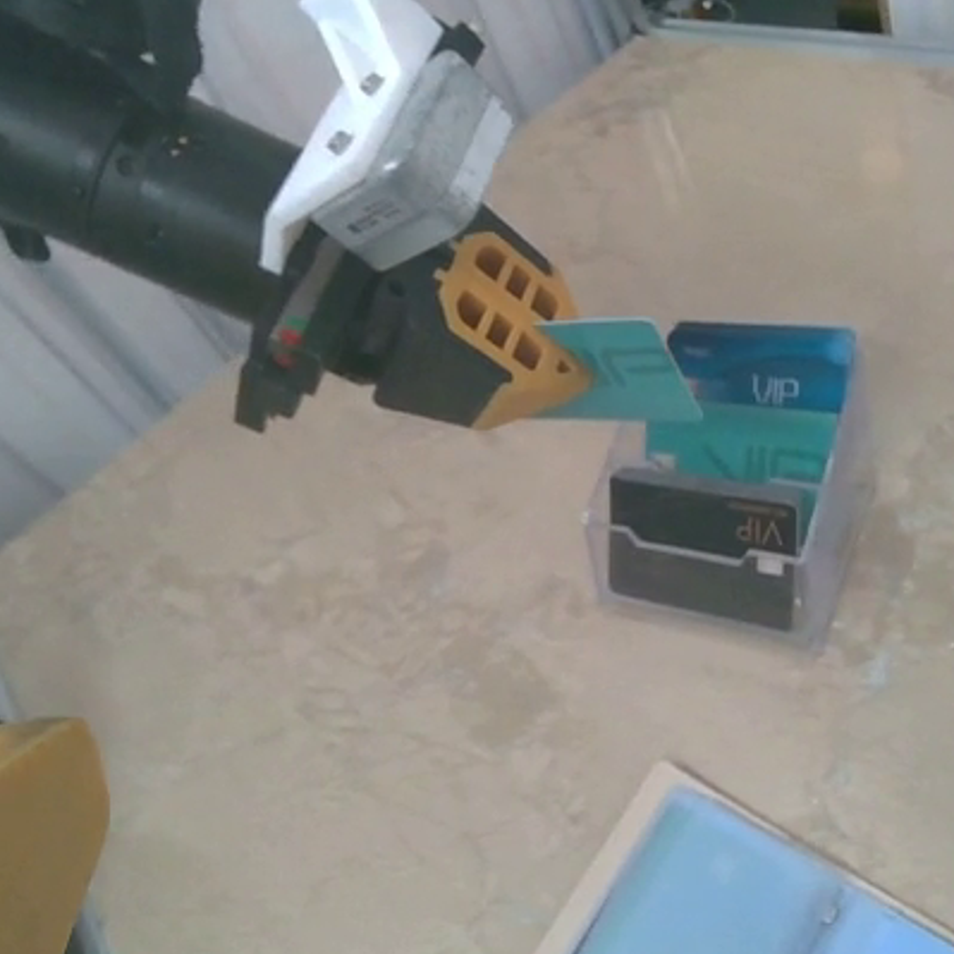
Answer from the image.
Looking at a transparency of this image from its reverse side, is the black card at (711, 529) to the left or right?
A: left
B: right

A

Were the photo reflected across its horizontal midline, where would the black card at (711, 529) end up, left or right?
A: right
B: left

A

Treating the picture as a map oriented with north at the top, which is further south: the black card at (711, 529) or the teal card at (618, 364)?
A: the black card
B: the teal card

A

